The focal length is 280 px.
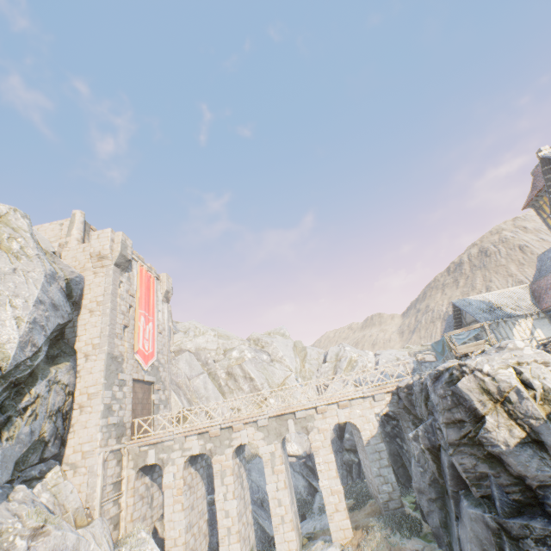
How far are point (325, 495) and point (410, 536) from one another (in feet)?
14.1

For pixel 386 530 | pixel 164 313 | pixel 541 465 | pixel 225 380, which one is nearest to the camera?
pixel 541 465

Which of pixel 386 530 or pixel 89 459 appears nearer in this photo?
pixel 386 530

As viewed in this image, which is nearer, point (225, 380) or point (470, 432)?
point (470, 432)

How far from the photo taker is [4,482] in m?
10.3

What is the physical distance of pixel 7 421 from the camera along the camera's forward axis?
427 inches

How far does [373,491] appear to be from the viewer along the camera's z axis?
16.7m

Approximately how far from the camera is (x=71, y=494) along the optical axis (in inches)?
526

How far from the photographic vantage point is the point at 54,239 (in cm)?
2489

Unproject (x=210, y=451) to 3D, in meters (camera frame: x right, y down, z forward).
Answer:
(-3.95, 10.70, 16.75)

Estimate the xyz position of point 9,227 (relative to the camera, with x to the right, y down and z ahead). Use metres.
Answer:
(-13.83, -2.49, 14.34)

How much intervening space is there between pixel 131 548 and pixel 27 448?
7.56 meters

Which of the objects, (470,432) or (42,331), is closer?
(470,432)

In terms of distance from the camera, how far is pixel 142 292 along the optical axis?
2320cm

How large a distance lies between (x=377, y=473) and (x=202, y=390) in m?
19.7

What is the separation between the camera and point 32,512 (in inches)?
412

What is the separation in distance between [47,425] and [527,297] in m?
37.6

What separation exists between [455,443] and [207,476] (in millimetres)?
19739

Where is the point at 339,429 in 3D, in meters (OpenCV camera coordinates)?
(6.54, 15.67, 28.09)

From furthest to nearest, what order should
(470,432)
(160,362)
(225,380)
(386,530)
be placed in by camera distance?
(225,380) > (160,362) > (386,530) > (470,432)

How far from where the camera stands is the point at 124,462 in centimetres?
1677

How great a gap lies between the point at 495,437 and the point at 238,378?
28.6 metres

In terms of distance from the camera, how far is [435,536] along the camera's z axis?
11969mm
